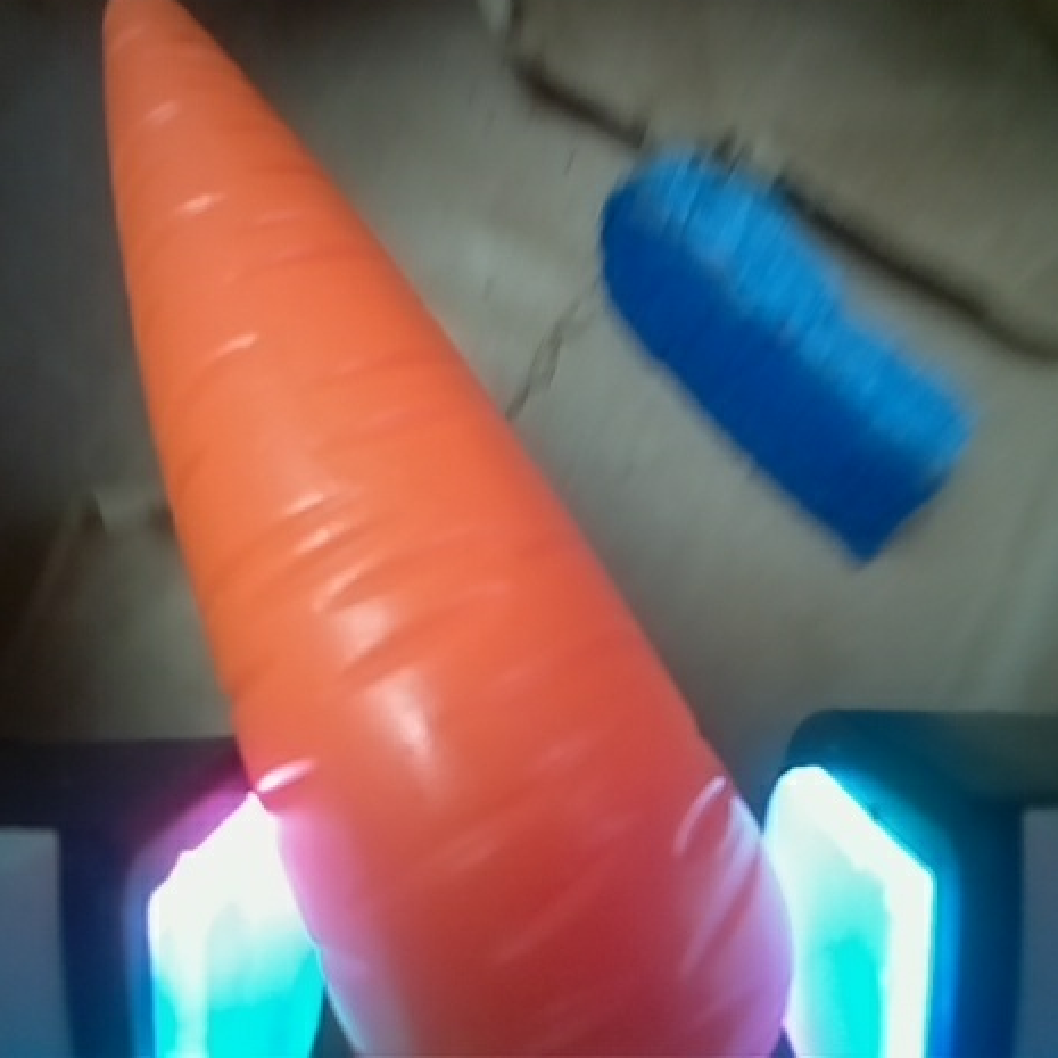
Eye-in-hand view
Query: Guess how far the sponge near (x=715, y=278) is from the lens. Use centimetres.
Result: 11.8
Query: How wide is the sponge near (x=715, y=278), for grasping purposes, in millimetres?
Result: 30
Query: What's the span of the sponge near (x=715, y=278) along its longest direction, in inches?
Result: 2.7
